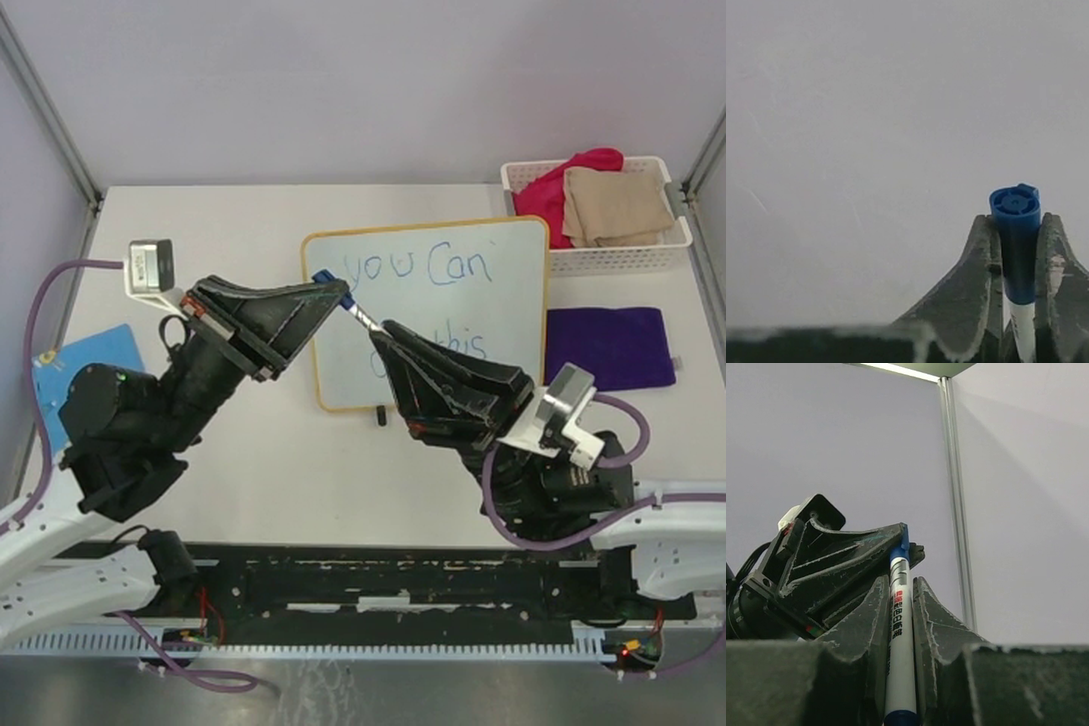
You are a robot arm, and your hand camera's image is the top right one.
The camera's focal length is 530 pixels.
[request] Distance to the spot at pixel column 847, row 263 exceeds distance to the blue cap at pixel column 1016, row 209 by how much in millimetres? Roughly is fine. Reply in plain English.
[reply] Relative to the camera, the spot at pixel column 847, row 263 is deeper than the blue cap at pixel column 1016, row 209 by 720 mm.
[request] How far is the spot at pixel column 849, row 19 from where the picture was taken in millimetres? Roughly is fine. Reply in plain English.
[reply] From the lens, the spot at pixel column 849, row 19 is about 823 mm away.
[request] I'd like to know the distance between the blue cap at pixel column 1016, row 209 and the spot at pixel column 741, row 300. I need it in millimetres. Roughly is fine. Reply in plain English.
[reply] Measured point to point, the blue cap at pixel column 1016, row 209 and the spot at pixel column 741, row 300 are 822 mm apart.
